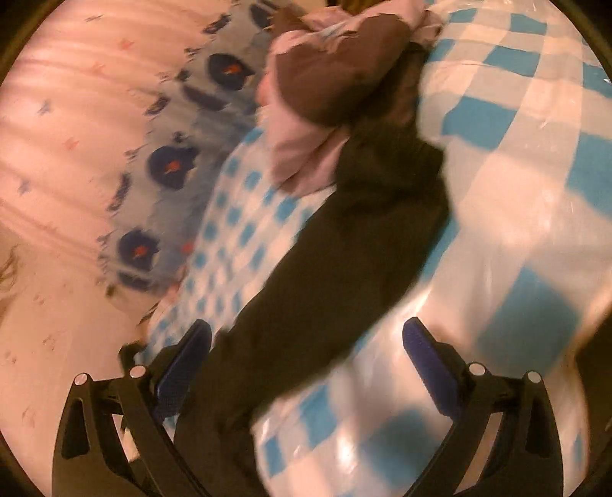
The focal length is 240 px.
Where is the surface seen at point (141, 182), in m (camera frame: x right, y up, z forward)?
(-0.723, 0.324, 0.803)

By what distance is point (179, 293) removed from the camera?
94.9 centimetres

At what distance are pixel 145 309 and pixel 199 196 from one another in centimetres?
80.2

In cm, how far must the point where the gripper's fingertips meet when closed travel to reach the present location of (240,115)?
89.5

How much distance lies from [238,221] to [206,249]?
0.725 feet

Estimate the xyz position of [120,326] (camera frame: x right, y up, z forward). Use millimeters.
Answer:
(-1227, -457, 1139)

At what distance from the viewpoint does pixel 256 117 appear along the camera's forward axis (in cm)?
78.0

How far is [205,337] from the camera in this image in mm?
98

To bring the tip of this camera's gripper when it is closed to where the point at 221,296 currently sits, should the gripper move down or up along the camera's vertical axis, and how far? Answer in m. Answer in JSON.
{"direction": "down", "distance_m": 0.074}

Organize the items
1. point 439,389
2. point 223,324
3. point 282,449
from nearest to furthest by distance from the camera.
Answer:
point 439,389 → point 282,449 → point 223,324

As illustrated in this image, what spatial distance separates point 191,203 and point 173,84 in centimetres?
53.9

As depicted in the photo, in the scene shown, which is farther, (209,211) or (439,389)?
(209,211)

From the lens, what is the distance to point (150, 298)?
3.764 feet

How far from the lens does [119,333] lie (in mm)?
1121

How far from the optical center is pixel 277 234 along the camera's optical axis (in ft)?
1.53

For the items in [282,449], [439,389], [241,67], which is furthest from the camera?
[241,67]

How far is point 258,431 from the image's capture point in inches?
10.41

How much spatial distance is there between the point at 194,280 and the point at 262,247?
445 millimetres

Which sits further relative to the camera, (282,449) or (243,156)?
(243,156)

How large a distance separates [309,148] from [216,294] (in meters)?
0.53

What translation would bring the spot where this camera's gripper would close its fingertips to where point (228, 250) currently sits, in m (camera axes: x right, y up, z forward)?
(-0.219, 0.054, 0.502)

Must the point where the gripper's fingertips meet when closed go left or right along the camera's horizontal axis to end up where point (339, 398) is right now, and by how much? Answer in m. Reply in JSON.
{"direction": "right", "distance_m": 0.029}

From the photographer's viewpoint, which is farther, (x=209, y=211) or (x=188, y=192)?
(x=188, y=192)

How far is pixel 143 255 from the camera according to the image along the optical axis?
37.35 inches

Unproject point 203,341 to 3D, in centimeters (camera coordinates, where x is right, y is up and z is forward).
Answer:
(-4.8, -3.9, 9.6)

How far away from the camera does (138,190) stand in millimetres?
810

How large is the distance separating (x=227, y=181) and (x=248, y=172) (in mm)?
101
